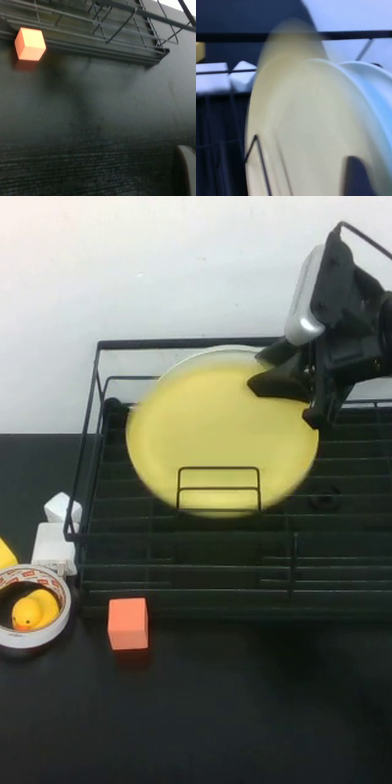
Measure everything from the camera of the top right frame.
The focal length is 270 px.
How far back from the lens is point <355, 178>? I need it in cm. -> 9.4 centimetres.
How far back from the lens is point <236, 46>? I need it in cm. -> 43.0 centimetres.
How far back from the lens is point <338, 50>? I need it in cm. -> 48.4 centimetres.
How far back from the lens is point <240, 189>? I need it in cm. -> 29.2 centimetres.
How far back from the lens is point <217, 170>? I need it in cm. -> 30.1 centimetres.
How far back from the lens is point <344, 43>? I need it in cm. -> 48.5 centimetres.
